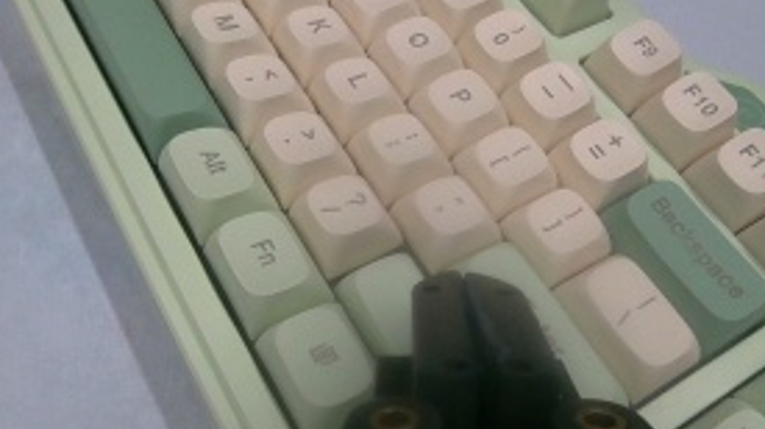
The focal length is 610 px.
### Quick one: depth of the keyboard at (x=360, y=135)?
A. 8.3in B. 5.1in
B

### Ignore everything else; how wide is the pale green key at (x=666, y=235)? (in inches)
0.7in.

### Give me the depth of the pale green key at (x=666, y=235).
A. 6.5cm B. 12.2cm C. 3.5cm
B

